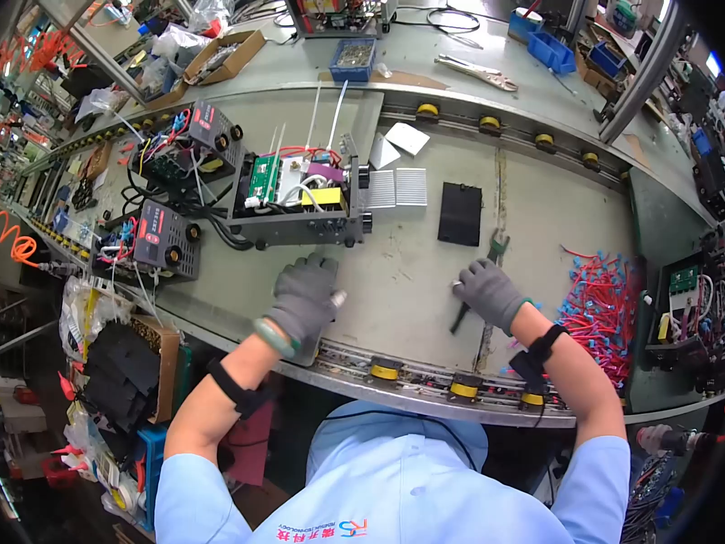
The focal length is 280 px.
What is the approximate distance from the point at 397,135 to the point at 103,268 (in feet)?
2.322

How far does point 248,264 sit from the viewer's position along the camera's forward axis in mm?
495

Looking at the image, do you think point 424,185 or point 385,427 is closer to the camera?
point 385,427

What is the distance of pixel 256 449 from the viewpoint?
2.673 ft

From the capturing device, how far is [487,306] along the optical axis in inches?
16.46

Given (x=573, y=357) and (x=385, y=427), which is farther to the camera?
(x=385, y=427)

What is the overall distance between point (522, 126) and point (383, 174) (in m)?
0.373

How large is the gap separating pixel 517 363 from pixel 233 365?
41.0 cm

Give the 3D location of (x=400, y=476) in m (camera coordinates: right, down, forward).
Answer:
(0.042, 0.202, 0.218)

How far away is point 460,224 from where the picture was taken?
51.7cm

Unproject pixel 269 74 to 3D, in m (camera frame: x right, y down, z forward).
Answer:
(-0.257, -0.571, 0.622)

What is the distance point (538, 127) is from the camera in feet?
1.633

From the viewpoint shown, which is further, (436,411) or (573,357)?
(436,411)

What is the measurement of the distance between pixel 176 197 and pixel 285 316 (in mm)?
436

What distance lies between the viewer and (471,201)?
0.526 m

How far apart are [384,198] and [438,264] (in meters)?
0.171

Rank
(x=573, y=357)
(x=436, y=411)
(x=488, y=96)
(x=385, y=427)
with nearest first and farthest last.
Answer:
(x=573, y=357)
(x=436, y=411)
(x=385, y=427)
(x=488, y=96)

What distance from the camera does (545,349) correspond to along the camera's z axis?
1.030 feet

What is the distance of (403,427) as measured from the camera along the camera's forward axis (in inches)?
17.93

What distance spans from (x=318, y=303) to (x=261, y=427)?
71.3 cm

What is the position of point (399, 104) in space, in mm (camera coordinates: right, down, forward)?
(92, -385, 556)

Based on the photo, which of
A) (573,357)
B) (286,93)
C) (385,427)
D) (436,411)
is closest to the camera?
(573,357)

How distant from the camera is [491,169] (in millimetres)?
545
